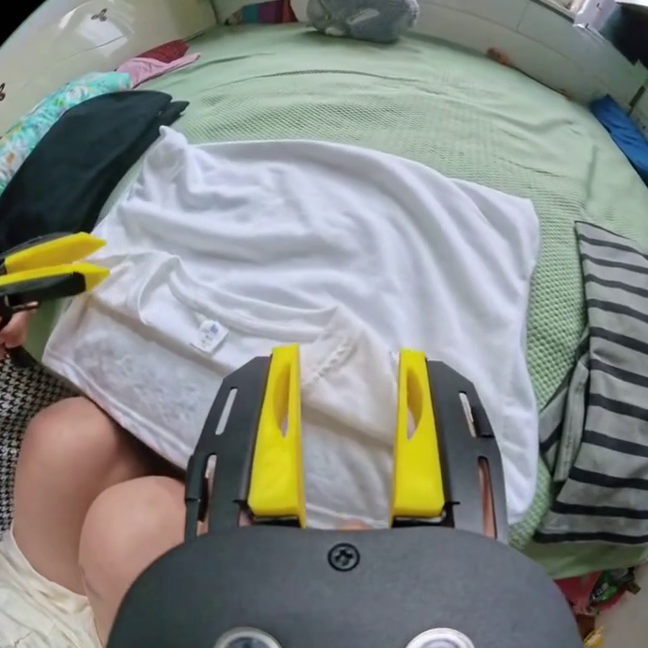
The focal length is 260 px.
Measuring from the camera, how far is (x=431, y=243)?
238 millimetres

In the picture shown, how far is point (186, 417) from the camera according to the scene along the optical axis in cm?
20.2

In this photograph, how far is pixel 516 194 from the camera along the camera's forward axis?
261 mm

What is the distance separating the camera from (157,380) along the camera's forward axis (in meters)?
0.22

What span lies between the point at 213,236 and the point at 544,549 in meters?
0.49

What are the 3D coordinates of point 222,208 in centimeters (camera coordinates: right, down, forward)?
(-12.0, -13.6, 28.4)

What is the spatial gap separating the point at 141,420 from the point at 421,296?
0.29 meters

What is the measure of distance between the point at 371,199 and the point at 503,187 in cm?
18.5

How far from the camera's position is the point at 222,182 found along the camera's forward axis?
30.1 centimetres

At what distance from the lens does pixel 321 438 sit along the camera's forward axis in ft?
0.61

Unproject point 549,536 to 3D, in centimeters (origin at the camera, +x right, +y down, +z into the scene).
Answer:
(20.6, 19.3, 12.9)

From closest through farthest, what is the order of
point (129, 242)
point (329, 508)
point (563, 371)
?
point (329, 508), point (563, 371), point (129, 242)

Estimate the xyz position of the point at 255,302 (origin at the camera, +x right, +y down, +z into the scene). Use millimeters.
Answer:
(-59, -19, 225)

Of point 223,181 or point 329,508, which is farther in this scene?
point 223,181

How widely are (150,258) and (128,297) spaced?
50mm

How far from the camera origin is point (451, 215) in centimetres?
23.3

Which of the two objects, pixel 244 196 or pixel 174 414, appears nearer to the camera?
pixel 174 414

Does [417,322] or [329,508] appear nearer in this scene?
[329,508]

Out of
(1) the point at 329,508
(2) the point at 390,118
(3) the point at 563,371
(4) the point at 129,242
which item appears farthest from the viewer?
(2) the point at 390,118

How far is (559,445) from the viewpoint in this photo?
161mm

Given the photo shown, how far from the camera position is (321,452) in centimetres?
18.0

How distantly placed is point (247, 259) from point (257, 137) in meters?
0.23

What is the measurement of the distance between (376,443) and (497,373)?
0.350ft
